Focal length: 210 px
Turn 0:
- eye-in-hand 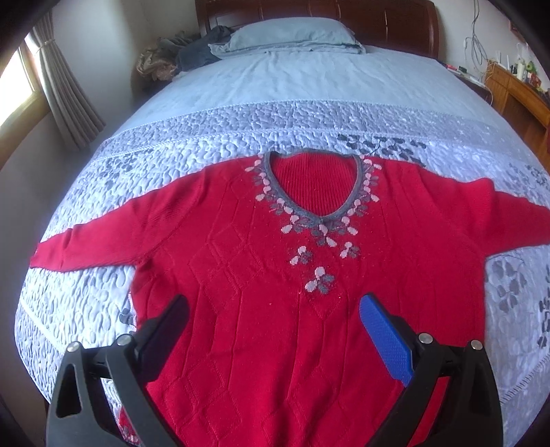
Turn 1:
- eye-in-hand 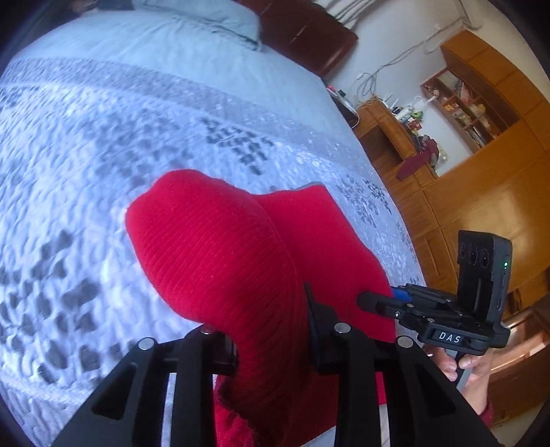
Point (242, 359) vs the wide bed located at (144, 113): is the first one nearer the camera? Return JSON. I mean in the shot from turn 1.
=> {"answer": true}
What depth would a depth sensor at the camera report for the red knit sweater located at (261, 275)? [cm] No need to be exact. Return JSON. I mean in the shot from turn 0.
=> {"answer_cm": 22}
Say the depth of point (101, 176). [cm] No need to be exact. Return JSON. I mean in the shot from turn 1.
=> {"answer_cm": 20}
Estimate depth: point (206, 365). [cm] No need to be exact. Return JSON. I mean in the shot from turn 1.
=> {"answer_cm": 6}
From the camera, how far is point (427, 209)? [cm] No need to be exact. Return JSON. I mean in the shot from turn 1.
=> {"answer_cm": 142}
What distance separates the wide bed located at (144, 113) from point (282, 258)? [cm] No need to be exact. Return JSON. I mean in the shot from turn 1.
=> {"answer_cm": 39}
